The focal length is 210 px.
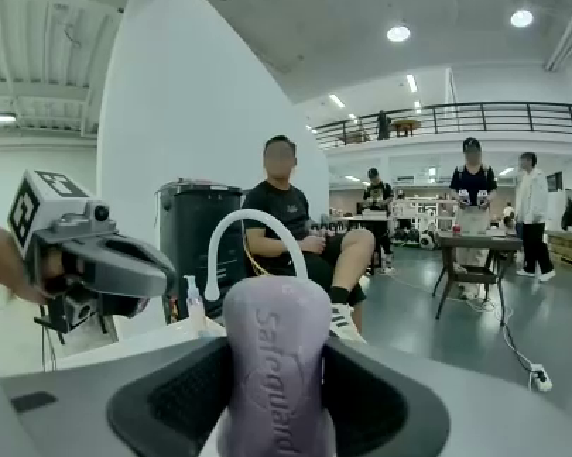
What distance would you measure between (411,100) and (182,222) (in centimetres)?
720.1

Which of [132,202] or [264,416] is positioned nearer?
[264,416]

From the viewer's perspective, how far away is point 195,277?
1.312m

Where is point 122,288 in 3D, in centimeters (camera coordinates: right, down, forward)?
(-13.6, 4.8, 14.6)

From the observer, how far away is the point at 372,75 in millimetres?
5183

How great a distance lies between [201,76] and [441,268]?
4.017 meters

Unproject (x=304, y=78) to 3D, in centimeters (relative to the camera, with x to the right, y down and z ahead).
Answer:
(58.5, -470.6, 594.8)

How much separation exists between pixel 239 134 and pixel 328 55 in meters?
5.035

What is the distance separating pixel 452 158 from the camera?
15.129ft

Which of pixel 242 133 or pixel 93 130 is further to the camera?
pixel 93 130

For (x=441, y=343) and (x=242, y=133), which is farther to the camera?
(x=242, y=133)

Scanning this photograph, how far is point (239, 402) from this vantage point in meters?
0.078

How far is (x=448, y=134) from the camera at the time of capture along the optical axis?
429.7 centimetres

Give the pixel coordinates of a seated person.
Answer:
[290,227]

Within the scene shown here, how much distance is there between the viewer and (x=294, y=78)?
605.1 centimetres

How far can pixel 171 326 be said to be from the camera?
1.861 feet

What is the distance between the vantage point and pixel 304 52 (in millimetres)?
5094

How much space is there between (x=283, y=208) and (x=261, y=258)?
0.987ft
